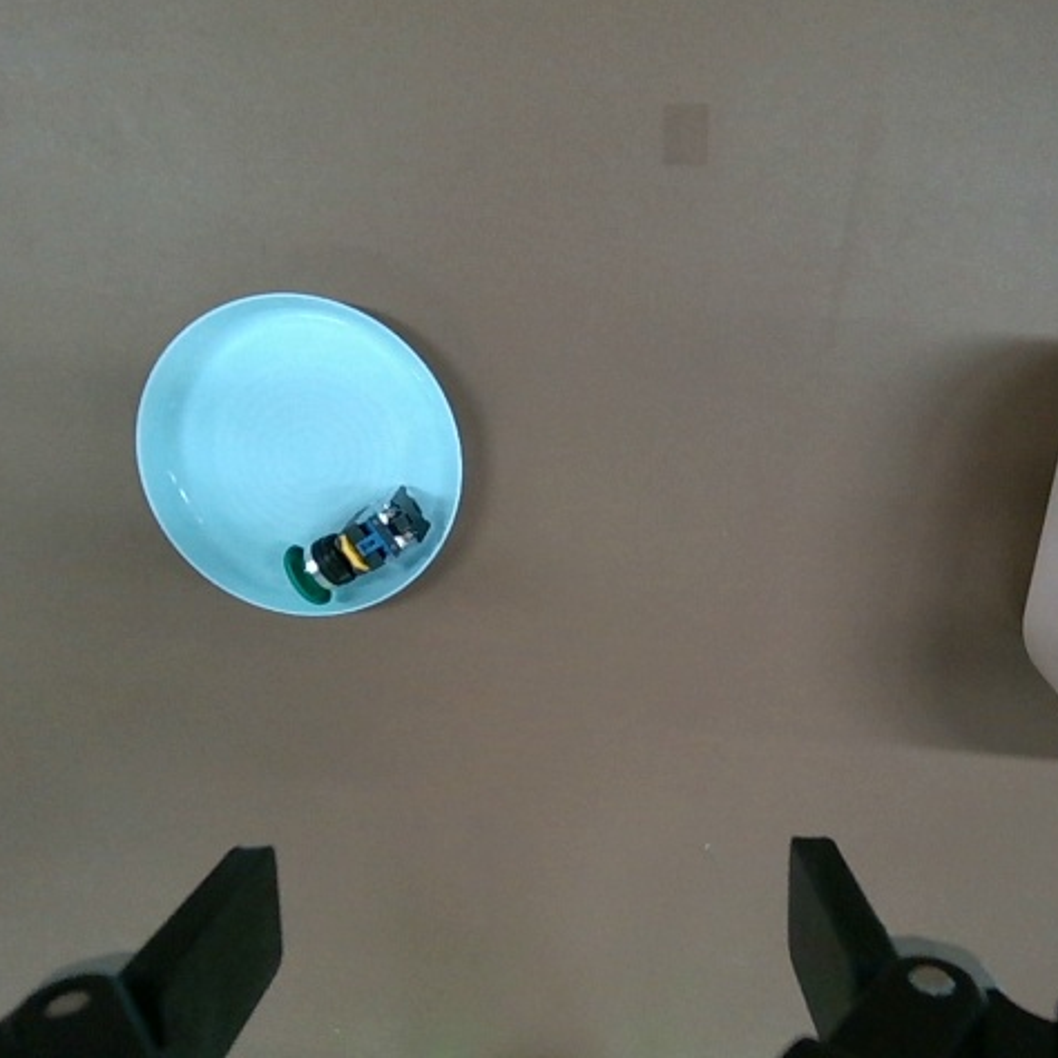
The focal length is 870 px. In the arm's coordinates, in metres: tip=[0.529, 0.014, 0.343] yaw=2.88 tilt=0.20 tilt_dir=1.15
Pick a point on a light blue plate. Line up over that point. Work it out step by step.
Light blue plate: pixel (291, 411)
Going straight down, the gripper lands at: (593, 466)
Error right in the picture ~ -0.172 m
Error up in the picture ~ 0.036 m
Picture right, in the arm's axes = (cos(yaw), sin(yaw)) = (cos(2.88), sin(2.88)) = (-0.966, 0.259)
Picture up, in the arm's axes = (-sin(yaw), cos(yaw)) = (-0.259, -0.966)
Move = error right * picture right + error up * picture up = -0.172 * (-0.966, 0.259) + 0.036 * (-0.259, -0.966) = (0.157, -0.079) m
New position = tip + move = (0.529, 0.014) + (0.157, -0.079) = (0.686, -0.065) m
Length of the move = sqrt(0.157**2 + (-0.079)**2) = 0.176 m
Already lined up (within 0.02 m)? 0.176 >= 0.02, so no
